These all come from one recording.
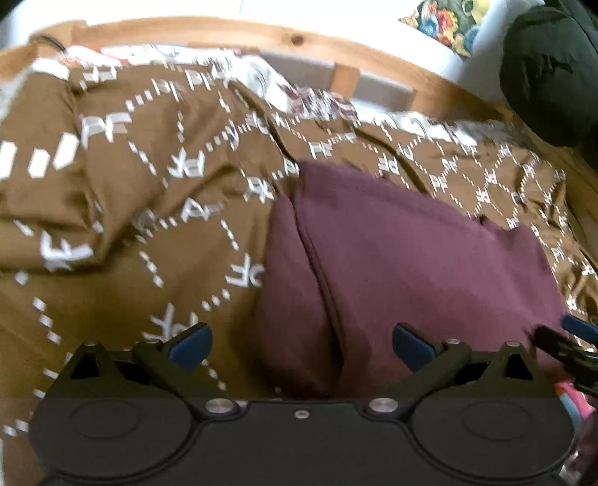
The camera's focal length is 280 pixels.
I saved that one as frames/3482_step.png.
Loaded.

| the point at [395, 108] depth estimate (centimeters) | 51.3 |
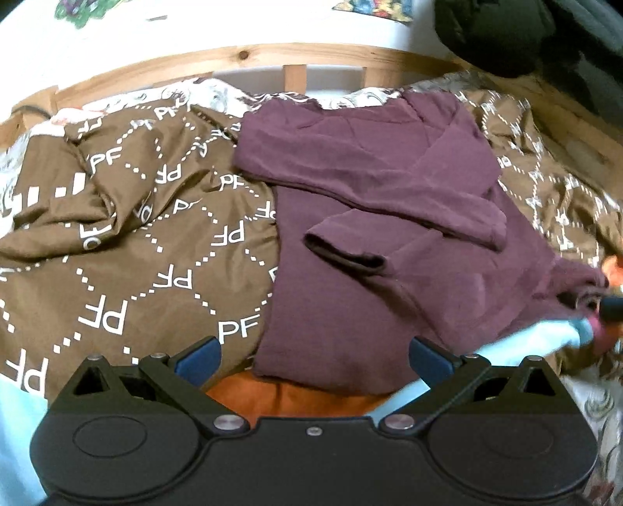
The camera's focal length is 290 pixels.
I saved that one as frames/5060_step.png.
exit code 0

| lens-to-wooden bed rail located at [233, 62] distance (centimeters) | 42.9 |
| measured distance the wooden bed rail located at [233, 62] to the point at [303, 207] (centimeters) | 37.2 |
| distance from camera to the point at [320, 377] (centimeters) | 16.9 |
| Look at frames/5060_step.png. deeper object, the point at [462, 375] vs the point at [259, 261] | point at [259, 261] |
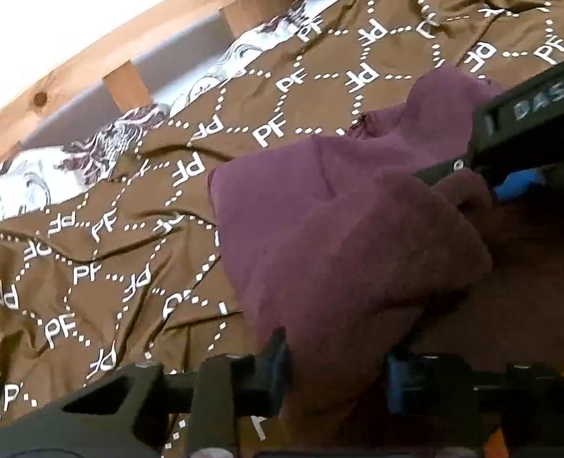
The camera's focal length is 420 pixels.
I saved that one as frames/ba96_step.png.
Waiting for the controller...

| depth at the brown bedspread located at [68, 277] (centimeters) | 35.5 |
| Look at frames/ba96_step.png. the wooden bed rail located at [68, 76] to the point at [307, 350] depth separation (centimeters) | 34.2 |
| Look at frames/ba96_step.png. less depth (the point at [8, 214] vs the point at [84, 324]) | point at [84, 324] |
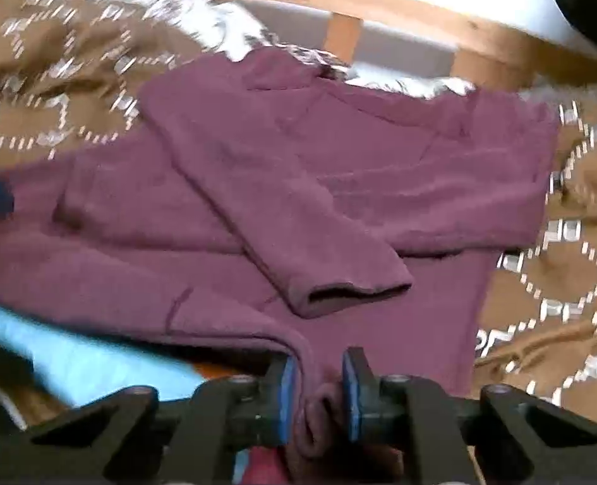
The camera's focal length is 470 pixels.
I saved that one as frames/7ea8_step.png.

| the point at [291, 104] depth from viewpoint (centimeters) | 47.9 |
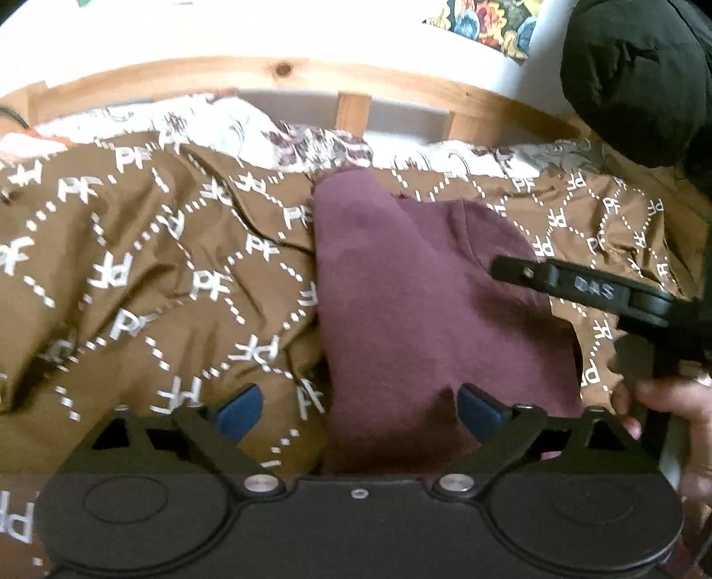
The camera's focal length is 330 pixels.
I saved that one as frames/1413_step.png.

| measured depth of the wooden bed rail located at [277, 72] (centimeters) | 35.1 |
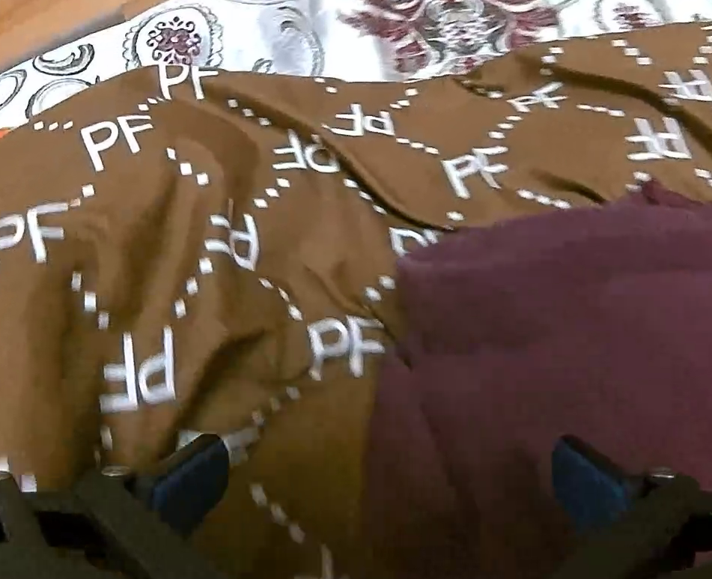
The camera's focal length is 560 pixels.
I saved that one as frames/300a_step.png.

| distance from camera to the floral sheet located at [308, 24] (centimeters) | 33.9 |
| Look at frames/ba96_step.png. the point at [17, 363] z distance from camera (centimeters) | 28.6 |
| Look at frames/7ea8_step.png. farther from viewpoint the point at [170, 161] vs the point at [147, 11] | point at [147, 11] |
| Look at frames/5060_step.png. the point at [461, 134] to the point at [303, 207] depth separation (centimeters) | 12.5 |
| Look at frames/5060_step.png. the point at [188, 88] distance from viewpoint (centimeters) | 39.1 |
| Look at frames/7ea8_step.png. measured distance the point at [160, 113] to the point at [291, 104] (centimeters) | 13.7 |
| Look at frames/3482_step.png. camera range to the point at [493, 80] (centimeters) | 52.3 |
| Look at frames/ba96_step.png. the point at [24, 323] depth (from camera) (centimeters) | 31.6 |
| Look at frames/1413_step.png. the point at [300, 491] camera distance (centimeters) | 5.7 |
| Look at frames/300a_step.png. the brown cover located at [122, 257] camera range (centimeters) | 18.9 |
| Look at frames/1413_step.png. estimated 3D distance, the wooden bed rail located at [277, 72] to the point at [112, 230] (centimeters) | 31.7 |
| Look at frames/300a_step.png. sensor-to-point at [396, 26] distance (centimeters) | 35.5 |
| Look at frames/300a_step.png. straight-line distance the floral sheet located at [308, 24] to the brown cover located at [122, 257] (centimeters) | 22.6 |
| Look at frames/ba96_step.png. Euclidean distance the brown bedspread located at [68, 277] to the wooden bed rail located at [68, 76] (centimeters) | 28.3 |
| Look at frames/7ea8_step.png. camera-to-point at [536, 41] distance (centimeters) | 55.7 |
